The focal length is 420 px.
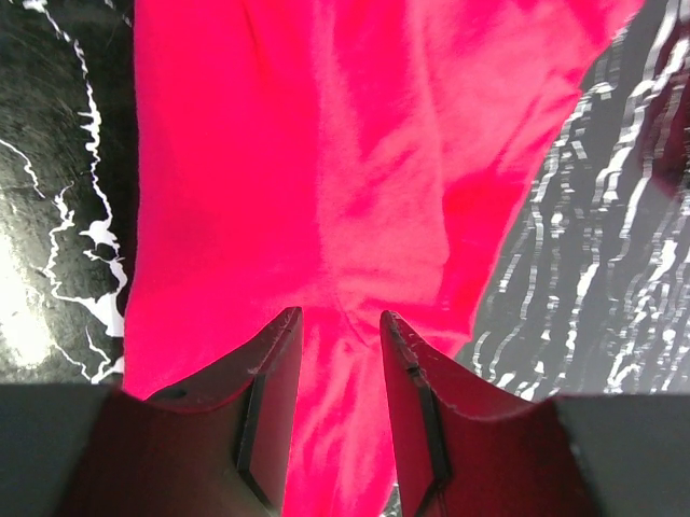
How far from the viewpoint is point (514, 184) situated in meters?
0.23

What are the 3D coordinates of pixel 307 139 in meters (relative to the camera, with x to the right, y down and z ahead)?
(-0.016, -0.050, 0.169)

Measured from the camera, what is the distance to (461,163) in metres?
0.21

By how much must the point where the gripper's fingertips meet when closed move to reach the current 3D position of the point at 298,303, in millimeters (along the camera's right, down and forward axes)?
(-21, 0, 47)

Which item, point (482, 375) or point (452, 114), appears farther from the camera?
point (482, 375)

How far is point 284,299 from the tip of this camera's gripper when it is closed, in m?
0.05

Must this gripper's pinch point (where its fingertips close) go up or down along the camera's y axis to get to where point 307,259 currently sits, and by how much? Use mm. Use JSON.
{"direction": "up", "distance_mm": 21}

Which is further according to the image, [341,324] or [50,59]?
[341,324]

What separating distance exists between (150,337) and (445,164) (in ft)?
0.51

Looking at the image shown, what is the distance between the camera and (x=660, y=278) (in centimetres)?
39.7

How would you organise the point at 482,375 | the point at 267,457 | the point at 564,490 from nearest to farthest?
the point at 564,490
the point at 267,457
the point at 482,375

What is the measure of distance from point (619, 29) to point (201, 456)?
29.1 centimetres

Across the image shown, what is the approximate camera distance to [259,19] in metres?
0.14

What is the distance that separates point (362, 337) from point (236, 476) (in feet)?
0.53

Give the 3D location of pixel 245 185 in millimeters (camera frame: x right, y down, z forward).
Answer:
(-39, -30, 162)

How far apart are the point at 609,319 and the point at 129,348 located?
38.8cm

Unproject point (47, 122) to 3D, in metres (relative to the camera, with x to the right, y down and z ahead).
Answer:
(-0.090, -0.043, 0.126)

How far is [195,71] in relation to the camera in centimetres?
13.9

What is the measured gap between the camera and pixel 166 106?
0.14m

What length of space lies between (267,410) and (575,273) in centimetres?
29.7

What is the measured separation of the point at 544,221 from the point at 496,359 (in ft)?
0.35

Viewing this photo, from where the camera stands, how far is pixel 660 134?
0.976 ft

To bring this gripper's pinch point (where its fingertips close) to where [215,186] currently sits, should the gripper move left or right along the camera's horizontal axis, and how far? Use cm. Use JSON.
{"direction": "left", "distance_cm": 4.7}

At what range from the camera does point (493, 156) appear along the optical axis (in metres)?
0.22

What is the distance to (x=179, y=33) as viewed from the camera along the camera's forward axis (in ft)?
0.43

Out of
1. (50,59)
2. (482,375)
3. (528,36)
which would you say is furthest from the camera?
(482,375)

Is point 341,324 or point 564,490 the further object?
point 341,324
